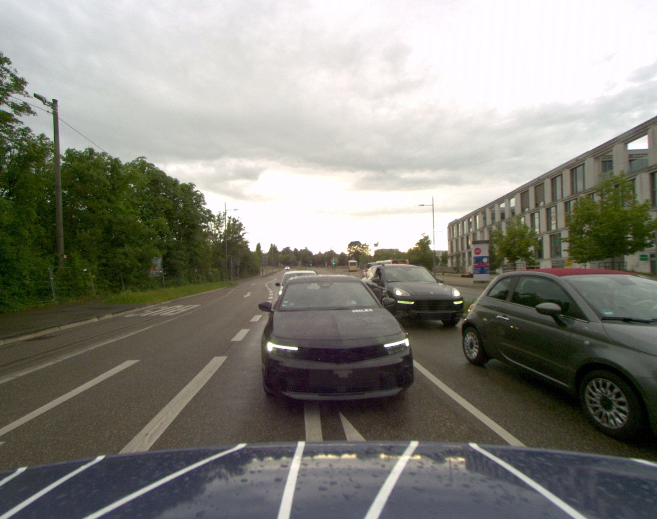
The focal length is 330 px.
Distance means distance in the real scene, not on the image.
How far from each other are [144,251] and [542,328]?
2716cm

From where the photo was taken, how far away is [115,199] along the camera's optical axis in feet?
82.1

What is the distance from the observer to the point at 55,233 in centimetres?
2104

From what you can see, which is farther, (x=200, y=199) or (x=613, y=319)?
(x=200, y=199)

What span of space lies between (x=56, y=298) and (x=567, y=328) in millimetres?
21479

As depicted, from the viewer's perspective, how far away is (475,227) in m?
80.1

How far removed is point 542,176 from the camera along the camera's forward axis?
53106 mm

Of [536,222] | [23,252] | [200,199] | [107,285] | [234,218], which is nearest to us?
[23,252]

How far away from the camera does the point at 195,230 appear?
132ft

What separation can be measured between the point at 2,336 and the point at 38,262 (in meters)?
8.91

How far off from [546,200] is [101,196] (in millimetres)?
56915

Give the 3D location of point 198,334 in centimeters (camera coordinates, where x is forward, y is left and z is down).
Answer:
(897, 368, 210)

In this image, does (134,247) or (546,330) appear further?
(134,247)

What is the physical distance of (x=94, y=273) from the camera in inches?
798

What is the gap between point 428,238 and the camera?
49.3 meters

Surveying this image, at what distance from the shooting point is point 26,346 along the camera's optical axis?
8.50 meters

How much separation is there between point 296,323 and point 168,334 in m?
6.51

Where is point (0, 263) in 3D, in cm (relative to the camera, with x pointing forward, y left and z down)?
(1328, 1424, 15)

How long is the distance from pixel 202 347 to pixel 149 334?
330 cm

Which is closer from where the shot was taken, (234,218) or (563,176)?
(563,176)

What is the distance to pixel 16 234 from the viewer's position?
15.0 metres

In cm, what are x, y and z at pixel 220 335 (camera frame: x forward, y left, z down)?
(876, 297, 206)

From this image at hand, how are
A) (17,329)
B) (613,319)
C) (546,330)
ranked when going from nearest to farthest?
(546,330) < (613,319) < (17,329)
